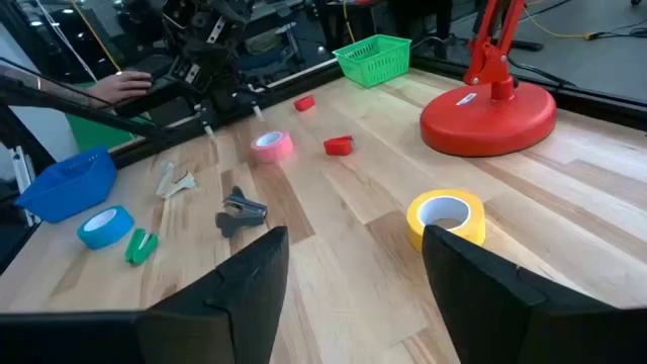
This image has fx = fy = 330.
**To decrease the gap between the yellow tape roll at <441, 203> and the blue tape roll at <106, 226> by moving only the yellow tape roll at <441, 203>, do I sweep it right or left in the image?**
left

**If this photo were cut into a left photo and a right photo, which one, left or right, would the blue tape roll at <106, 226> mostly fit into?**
left

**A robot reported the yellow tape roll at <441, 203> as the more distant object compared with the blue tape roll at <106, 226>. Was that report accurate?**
no

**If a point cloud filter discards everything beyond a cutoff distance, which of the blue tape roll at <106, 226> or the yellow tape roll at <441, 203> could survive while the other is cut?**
the yellow tape roll

